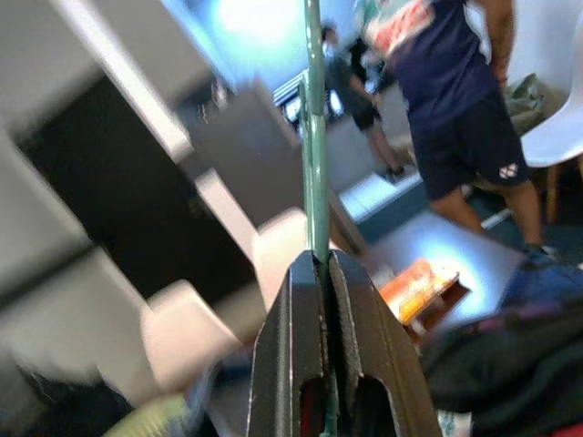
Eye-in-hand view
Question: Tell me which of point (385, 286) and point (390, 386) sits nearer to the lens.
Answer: point (390, 386)

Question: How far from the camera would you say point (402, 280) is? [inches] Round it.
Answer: 24 inches

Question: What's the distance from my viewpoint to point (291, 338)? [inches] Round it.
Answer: 3 inches

